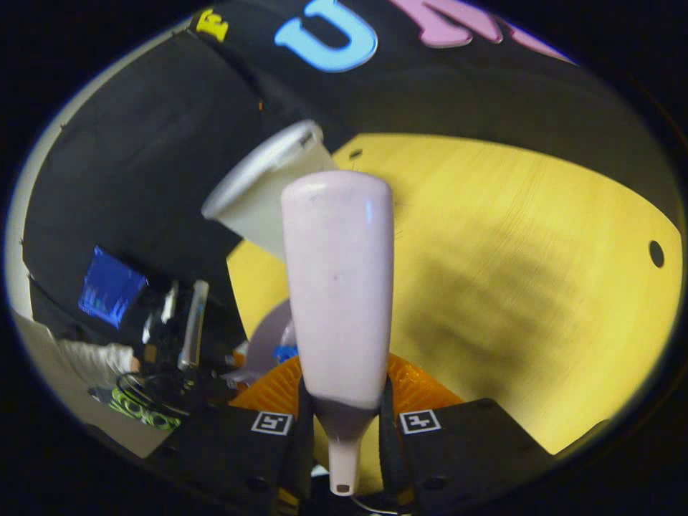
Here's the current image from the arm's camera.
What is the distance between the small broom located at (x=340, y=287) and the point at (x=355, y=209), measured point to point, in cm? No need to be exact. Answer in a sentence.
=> The Euclidean distance from the small broom located at (x=340, y=287) to the point at (x=355, y=209) measures 3 centimetres.
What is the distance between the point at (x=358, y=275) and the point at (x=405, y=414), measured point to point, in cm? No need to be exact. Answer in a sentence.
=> The Euclidean distance from the point at (x=358, y=275) to the point at (x=405, y=414) measures 6 centimetres.
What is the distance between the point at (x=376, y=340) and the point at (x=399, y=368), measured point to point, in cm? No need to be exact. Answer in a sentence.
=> The Euclidean distance from the point at (x=376, y=340) to the point at (x=399, y=368) measures 5 centimetres.
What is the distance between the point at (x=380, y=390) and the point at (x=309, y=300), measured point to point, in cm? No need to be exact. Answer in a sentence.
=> The Euclidean distance from the point at (x=380, y=390) to the point at (x=309, y=300) measures 6 centimetres.
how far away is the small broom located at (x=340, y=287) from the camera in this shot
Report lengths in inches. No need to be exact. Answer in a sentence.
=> The depth of the small broom located at (x=340, y=287) is 3 inches.
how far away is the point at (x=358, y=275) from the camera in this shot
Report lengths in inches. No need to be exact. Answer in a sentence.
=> The estimated depth of the point at (x=358, y=275) from the camera is 3 inches.
